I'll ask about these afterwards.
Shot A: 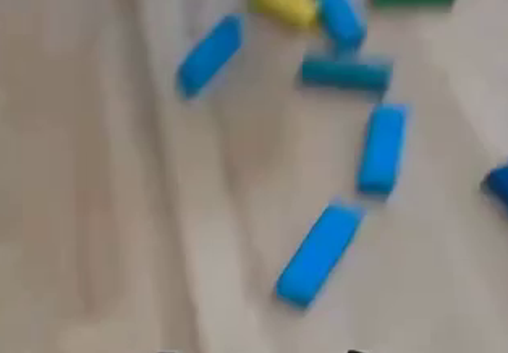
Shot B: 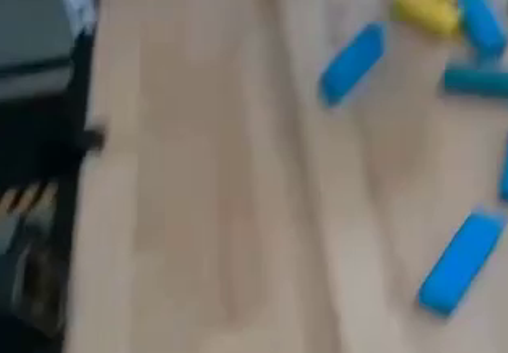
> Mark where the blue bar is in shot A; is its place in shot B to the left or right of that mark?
right
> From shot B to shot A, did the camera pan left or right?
right
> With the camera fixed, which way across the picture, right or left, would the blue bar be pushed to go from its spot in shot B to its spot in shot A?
left
